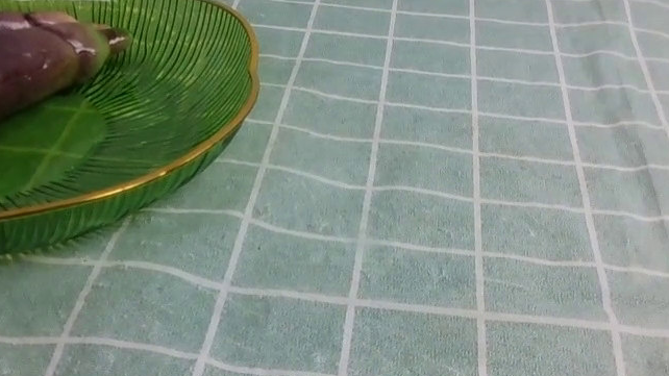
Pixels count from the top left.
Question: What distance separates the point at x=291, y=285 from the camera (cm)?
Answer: Depth: 35.7cm.

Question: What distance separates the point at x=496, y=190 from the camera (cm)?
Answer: Depth: 42.1cm.

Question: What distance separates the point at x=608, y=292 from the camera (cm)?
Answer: Depth: 36.4cm.

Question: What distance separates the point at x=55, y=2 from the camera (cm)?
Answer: Depth: 49.8cm.

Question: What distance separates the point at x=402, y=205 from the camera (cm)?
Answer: Depth: 40.8cm.

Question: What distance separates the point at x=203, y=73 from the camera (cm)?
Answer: Depth: 47.4cm.

